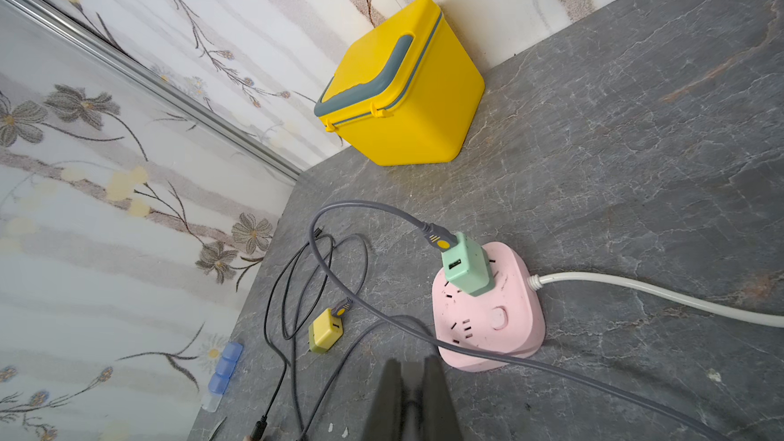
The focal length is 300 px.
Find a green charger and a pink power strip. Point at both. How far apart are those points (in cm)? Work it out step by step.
Green charger: pixel (465, 265), depth ≈ 25.0 cm
Pink power strip: pixel (496, 322), depth ≈ 25.4 cm
Gap across the image ≈ 5.2 cm
Depth gap = 25.4 − 25.0 = 0.4 cm
Straight-line distance = √(gap across the image² + depth gap²) = √(5.2² + 0.4²) = 5.2 cm
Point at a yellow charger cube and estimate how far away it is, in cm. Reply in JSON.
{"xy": [325, 329], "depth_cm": 42.6}
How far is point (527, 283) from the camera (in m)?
0.27
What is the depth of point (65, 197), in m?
0.60
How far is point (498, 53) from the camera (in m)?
0.49
